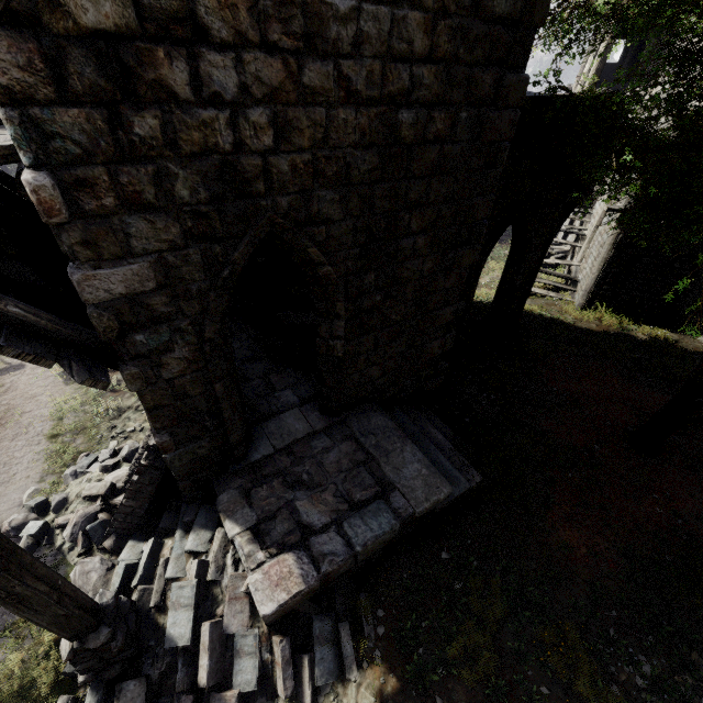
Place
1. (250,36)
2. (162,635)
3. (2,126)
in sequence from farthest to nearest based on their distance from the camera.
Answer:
(162,635)
(2,126)
(250,36)

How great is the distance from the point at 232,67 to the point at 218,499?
5686 millimetres

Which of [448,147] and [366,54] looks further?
[448,147]

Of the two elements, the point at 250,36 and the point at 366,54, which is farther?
the point at 366,54

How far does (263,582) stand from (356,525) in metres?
1.50

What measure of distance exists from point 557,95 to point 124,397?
1209 cm

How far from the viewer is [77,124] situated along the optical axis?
2.79 metres

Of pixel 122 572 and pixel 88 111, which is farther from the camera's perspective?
pixel 122 572

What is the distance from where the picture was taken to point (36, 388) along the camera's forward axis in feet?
30.5

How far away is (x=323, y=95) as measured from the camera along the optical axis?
3.66 meters

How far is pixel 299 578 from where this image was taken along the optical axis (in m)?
4.88

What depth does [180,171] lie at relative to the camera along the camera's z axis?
3342 mm

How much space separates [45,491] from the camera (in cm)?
686

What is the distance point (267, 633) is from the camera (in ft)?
16.0

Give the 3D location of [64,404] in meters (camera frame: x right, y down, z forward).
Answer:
(-7.13, 1.32, 8.73)

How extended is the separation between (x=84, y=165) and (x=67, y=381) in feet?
29.3

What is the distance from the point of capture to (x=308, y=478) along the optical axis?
6086 mm

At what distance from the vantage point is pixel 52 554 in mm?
5953

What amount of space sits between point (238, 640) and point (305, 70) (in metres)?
6.88

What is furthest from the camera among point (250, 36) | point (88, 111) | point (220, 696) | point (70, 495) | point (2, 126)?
point (70, 495)

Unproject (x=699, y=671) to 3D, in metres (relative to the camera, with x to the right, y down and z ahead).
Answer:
(4.78, 4.41, 4.84)

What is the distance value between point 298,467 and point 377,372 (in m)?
2.33

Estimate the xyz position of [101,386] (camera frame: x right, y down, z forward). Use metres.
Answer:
(-2.82, 0.39, 3.96)
